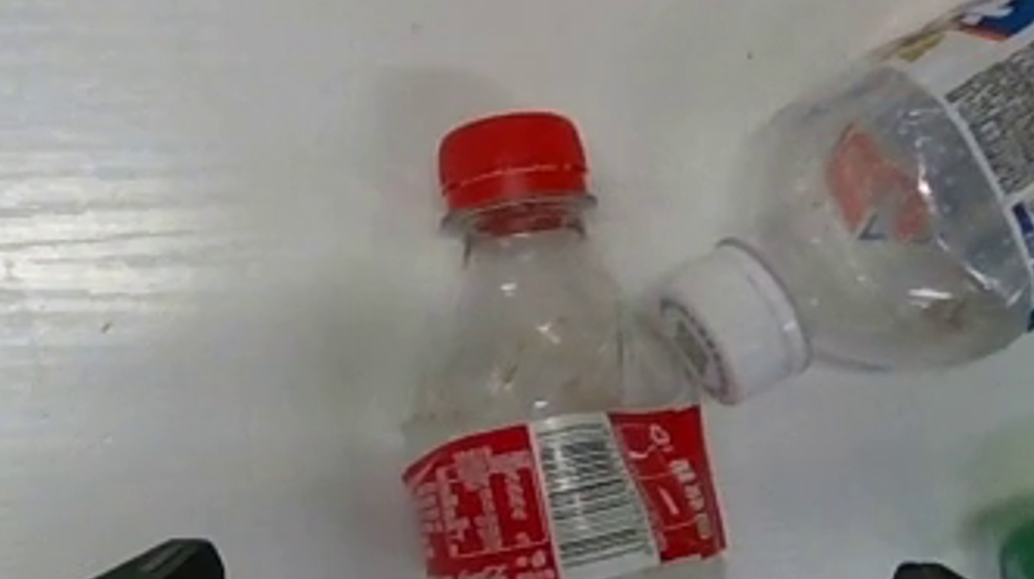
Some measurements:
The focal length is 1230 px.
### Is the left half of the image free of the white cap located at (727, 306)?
Yes.

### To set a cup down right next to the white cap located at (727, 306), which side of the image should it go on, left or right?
Right.

